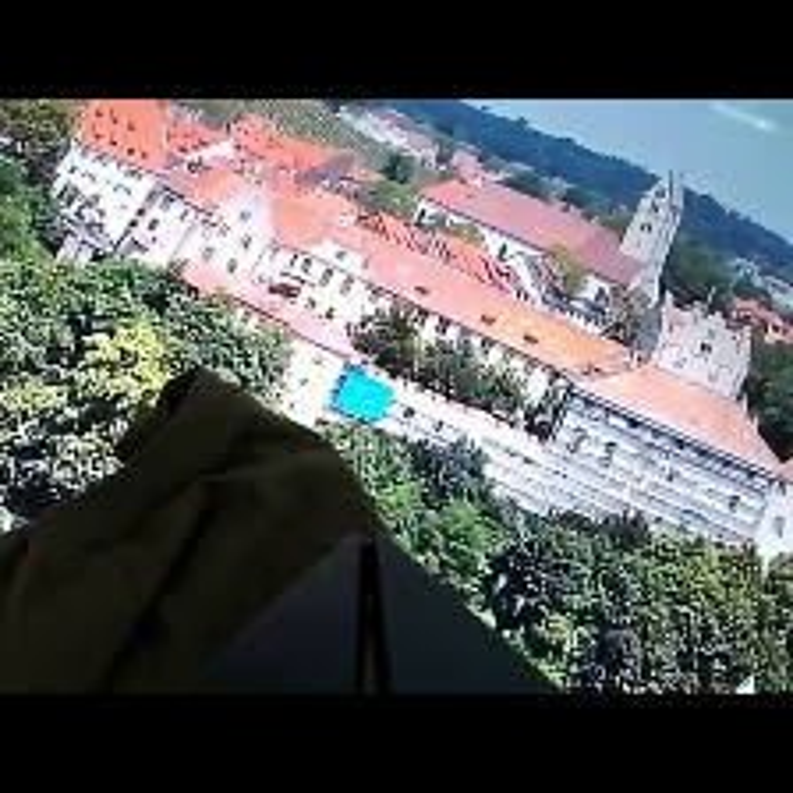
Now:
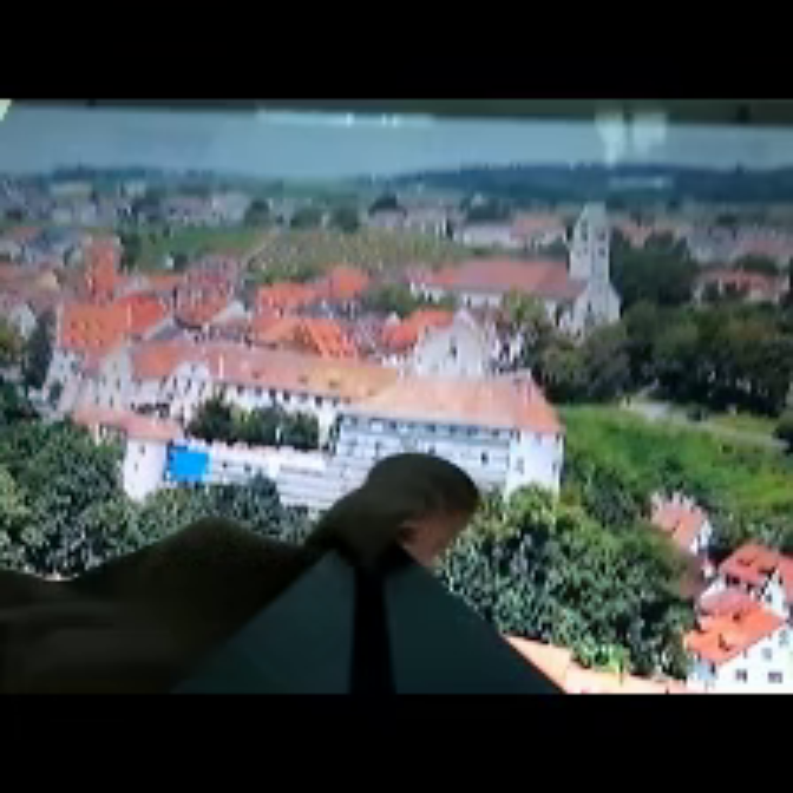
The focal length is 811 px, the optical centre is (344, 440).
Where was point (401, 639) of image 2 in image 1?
on the gripper
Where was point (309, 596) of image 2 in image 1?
on the gripper
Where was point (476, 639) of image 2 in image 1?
on the gripper
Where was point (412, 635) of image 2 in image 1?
on the gripper
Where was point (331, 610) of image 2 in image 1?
on the gripper
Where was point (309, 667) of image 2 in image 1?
on the gripper
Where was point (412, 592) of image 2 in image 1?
on the gripper
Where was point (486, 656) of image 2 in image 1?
on the gripper
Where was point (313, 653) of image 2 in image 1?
on the gripper
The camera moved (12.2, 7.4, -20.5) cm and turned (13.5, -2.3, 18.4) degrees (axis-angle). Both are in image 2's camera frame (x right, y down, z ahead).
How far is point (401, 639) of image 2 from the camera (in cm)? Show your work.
In image 1: it moves with the camera, so can't triangulate
Depth by eye ≈ 11.9 cm
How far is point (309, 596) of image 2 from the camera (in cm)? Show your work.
In image 1: it moves with the camera, so can't triangulate
Depth by eye ≈ 13.1 cm
